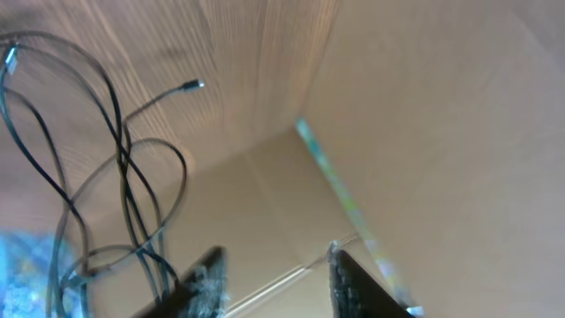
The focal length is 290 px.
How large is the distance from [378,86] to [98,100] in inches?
18.73

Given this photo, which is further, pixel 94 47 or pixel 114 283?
pixel 114 283

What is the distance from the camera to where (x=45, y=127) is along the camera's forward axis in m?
0.421

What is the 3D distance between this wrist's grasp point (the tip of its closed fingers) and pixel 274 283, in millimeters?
851

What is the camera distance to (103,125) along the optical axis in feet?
1.603

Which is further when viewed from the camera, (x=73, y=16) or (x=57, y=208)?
(x=57, y=208)

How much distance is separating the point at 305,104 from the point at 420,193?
444mm

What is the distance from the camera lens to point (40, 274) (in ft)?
2.705

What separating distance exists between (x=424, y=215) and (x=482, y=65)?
13.95 inches

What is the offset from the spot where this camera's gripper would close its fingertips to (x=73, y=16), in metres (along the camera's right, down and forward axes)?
(-0.223, -0.186, 0.207)

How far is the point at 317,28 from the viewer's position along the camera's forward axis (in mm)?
560

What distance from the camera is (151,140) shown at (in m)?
0.611

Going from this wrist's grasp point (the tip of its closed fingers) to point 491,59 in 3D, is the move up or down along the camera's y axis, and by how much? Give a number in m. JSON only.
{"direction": "up", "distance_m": 0.153}

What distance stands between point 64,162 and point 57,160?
1.5 cm

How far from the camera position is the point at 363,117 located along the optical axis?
641mm

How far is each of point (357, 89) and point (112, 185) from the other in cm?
62.7

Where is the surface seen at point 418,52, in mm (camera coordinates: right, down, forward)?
(202, -160, 426)

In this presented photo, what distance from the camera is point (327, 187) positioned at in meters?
0.985

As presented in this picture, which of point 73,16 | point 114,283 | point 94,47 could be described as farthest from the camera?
point 114,283

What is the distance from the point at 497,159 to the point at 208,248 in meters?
0.768

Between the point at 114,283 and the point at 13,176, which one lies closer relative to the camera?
the point at 13,176

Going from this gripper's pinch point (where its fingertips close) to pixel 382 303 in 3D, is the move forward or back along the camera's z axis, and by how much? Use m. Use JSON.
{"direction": "back", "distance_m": 0.035}

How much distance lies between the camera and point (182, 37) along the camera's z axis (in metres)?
0.405

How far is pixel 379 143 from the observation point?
0.632 meters

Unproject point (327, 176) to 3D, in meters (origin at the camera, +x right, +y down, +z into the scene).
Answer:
(0.153, 0.058, 0.995)

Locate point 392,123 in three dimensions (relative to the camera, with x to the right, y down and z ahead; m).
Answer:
(0.212, -0.070, 0.558)

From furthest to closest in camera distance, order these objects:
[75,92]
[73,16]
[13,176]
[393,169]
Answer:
[393,169]
[13,176]
[75,92]
[73,16]
